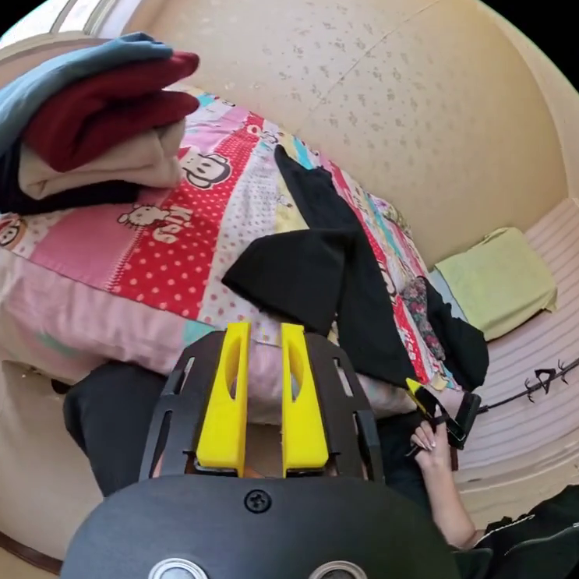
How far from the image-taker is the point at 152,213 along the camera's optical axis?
35.6cm

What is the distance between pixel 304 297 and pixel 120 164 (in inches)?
16.04

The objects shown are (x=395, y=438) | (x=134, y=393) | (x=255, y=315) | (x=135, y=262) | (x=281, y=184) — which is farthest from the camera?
(x=281, y=184)

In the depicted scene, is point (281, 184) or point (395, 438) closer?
point (395, 438)

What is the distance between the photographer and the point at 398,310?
0.829m

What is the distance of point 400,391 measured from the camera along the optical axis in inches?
21.47

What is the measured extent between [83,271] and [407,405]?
33.80 inches

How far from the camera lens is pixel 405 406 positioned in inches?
23.08

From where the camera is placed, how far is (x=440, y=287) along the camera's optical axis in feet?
8.566

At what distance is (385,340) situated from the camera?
526 mm

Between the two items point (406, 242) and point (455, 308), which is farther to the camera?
point (455, 308)

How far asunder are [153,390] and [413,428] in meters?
0.758

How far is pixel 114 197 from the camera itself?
1.029 ft

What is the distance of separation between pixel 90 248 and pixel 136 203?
6.10 inches

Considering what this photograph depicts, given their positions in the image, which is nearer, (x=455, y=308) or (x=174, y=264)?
(x=174, y=264)

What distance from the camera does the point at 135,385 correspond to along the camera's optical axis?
0.753ft

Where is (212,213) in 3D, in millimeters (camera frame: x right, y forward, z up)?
(-162, 450, 168)

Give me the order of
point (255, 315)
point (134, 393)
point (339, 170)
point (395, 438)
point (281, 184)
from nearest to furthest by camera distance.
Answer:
point (134, 393), point (255, 315), point (395, 438), point (281, 184), point (339, 170)

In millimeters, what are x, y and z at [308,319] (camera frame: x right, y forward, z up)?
(37, 412, -56)

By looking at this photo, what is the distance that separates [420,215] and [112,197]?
270.9cm

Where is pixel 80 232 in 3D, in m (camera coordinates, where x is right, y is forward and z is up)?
(-0.320, 0.245, 0.108)

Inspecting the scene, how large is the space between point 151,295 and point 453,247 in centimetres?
335.0

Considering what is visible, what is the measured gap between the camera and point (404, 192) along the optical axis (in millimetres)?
2045
